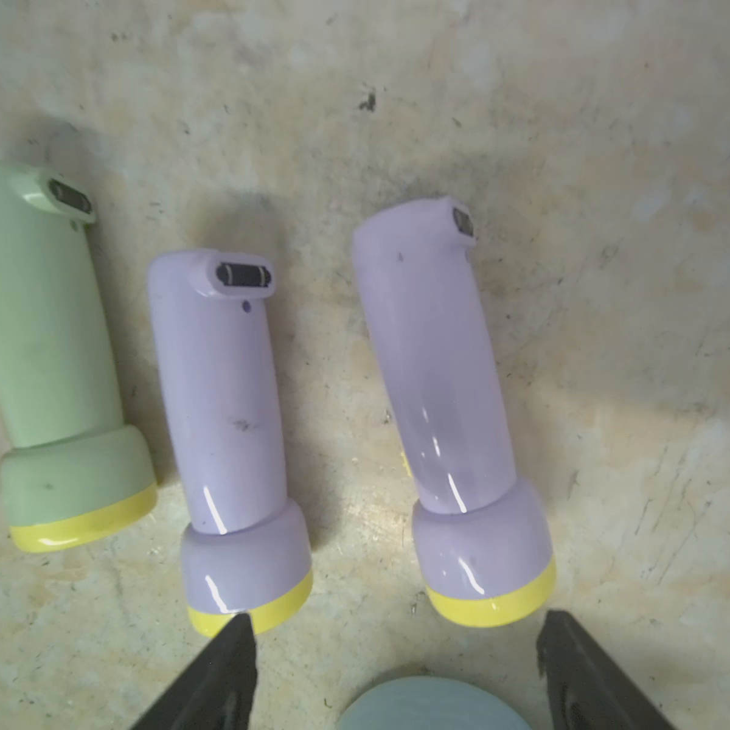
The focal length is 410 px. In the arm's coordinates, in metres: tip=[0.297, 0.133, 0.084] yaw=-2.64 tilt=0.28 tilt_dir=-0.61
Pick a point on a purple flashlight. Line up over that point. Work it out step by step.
Purple flashlight: at (433, 367)
Spot straight below the gripper: (421, 528)
Error right in the picture ≈ 0.002 m
Error up in the picture ≈ 0.050 m
Picture right, in the arm's axes = (cos(yaw), sin(yaw)) = (cos(-2.64), sin(-2.64)) = (-0.877, -0.481)
Picture up, in the arm's axes = (-sin(yaw), cos(yaw)) = (0.481, -0.877)
Move = error right · picture right + error up · picture up = 0.002 · (-0.877, -0.481) + 0.050 · (0.481, -0.877) = (0.022, -0.045) m
Goal = tip + move = (0.297, 0.133) + (0.022, -0.045) = (0.319, 0.088) m
Distance to move = √(0.022² + (-0.045)²) = 0.050 m
Lined up already (within 0.02 m)? 0.050 ≥ 0.02, so no
